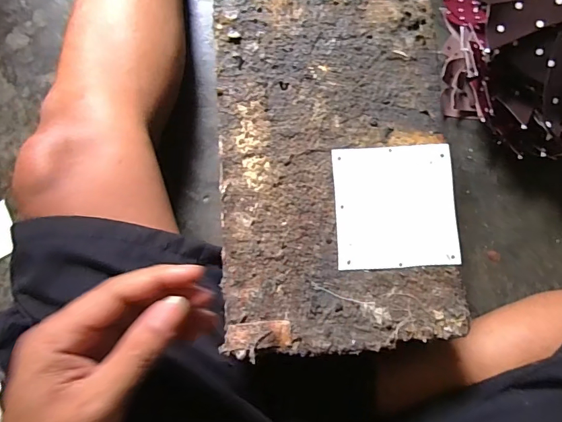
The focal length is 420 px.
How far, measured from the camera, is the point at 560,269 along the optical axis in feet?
1.618

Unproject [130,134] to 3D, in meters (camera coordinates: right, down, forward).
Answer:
(-0.140, -0.074, 0.412)

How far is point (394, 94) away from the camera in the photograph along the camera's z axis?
34.8cm

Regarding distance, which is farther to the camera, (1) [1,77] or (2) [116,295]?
(1) [1,77]

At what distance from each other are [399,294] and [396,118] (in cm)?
14.8

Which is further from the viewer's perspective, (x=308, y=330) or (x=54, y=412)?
(x=308, y=330)

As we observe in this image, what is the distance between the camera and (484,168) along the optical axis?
0.506m

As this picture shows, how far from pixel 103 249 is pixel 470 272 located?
0.404 metres

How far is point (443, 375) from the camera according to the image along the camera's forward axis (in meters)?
0.413

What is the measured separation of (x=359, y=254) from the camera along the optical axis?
0.340 metres

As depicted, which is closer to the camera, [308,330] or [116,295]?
[116,295]

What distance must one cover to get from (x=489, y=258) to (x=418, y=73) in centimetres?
27.3

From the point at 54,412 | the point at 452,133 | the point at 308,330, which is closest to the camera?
the point at 54,412

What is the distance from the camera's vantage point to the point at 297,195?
13.67 inches

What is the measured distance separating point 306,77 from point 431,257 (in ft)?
0.612

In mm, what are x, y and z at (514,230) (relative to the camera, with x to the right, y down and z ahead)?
(299, 25, 501)

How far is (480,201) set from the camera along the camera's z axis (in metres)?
0.500

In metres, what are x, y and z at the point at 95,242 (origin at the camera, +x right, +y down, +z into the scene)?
(-0.147, 0.023, 0.362)

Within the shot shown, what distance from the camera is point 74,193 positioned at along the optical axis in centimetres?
36.9

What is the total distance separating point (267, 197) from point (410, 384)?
0.244m

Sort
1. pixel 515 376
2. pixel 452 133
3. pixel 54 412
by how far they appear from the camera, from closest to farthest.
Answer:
pixel 54 412 → pixel 515 376 → pixel 452 133

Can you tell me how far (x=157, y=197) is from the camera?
1.332 feet

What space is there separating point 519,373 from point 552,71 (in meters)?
0.302
